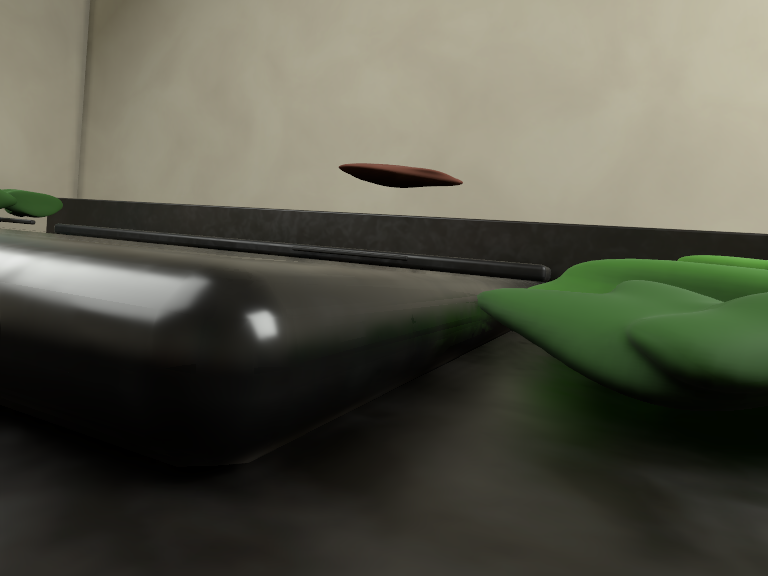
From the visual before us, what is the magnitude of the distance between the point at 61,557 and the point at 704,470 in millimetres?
148

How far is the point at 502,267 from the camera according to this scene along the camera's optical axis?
85.9 cm

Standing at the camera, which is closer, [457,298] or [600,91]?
[457,298]

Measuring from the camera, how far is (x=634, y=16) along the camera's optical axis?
4.049 ft

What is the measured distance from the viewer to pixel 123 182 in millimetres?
2003

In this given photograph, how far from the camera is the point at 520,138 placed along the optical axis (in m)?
1.350

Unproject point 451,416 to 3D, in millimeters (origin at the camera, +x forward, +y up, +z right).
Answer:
(158, -42, 22)

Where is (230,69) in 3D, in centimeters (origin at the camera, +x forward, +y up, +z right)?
(177.1, 80.5, -56.6)

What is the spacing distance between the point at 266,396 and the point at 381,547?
3.4 centimetres

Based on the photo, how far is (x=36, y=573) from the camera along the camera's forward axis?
0.218 ft

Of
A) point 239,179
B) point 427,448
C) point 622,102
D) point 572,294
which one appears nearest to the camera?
point 427,448

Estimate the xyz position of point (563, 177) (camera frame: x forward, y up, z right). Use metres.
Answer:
(1.305, 0.300, 0.488)

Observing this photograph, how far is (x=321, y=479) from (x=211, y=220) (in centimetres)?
126.0

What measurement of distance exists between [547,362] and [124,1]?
7.935 ft

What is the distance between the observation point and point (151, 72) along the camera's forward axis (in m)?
1.935

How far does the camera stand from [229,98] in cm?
177.3

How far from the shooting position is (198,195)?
1836 millimetres

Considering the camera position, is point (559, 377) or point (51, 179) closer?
point (559, 377)

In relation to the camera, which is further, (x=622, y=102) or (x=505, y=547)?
(x=622, y=102)

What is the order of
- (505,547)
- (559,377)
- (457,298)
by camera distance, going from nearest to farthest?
(505,547)
(457,298)
(559,377)

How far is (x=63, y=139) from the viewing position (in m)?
2.045

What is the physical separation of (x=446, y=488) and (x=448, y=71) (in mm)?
1509

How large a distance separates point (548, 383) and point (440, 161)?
1.298 metres
